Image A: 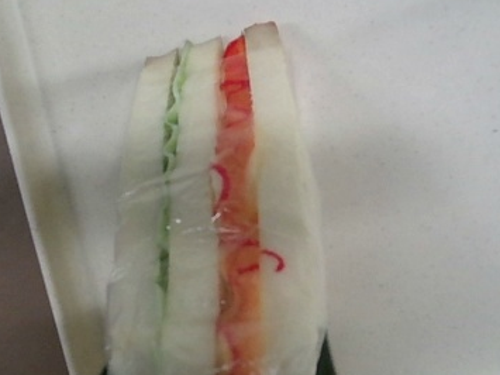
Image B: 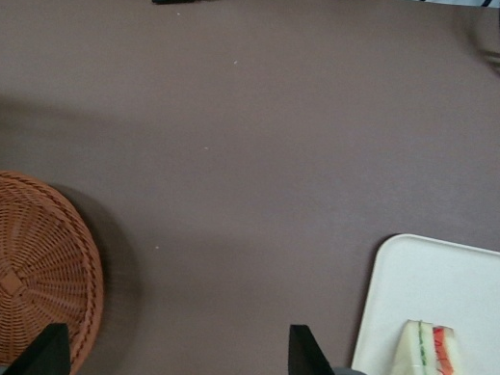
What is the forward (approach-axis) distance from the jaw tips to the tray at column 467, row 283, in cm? Approx. 24.4 cm
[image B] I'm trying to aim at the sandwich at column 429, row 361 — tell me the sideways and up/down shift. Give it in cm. 24.7 cm right and 14.4 cm down
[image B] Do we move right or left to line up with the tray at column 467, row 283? Right
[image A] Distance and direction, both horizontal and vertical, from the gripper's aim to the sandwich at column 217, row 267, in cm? 0.0 cm left and 3.7 cm up
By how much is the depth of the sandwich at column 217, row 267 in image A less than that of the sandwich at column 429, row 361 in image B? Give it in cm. 26.9 cm
